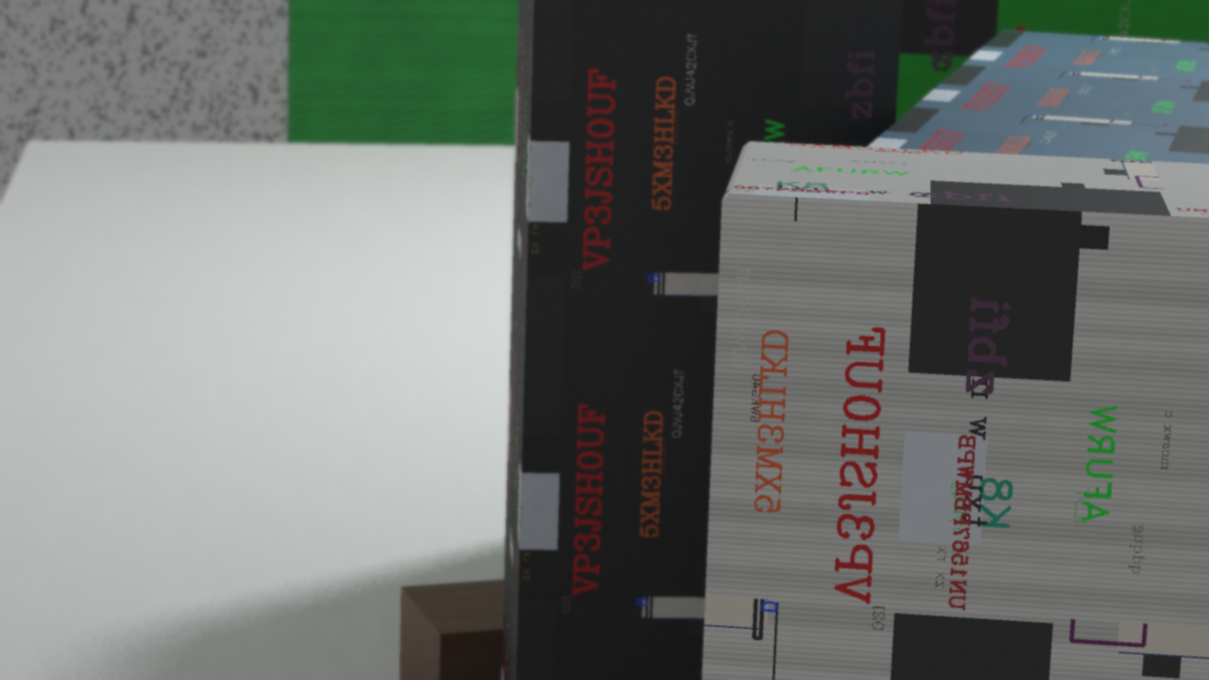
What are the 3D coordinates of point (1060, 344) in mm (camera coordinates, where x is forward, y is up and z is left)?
(332, 0, -53)

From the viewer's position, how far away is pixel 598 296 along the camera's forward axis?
54.0 cm

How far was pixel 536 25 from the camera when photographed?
0.527m

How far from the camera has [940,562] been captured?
0.340 meters

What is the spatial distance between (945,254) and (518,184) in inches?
10.33

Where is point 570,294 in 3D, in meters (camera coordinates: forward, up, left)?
(0.539, 0.009, 0.006)

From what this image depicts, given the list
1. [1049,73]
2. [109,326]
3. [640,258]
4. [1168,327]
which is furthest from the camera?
[109,326]

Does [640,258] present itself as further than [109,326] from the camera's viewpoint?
No

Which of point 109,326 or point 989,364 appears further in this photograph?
point 109,326

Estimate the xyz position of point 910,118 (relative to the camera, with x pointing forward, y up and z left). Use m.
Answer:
(0.529, 0.041, -0.056)

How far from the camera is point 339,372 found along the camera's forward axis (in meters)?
0.951

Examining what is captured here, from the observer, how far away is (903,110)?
75.0 centimetres

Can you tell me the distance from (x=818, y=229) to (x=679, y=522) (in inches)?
8.81

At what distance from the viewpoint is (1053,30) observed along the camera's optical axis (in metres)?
0.740

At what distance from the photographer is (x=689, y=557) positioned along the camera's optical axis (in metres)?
0.553

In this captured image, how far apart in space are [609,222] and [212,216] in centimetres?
69.4

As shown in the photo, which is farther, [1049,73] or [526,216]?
[1049,73]

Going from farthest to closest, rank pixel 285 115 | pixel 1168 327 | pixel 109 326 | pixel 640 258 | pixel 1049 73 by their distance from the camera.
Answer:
pixel 285 115
pixel 109 326
pixel 1049 73
pixel 640 258
pixel 1168 327

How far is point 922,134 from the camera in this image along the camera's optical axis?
0.510 metres

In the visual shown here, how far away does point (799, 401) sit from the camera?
1.107ft

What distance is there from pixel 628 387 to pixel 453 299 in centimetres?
52.6

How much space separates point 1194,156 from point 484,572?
0.975 feet

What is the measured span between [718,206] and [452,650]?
14.2 centimetres
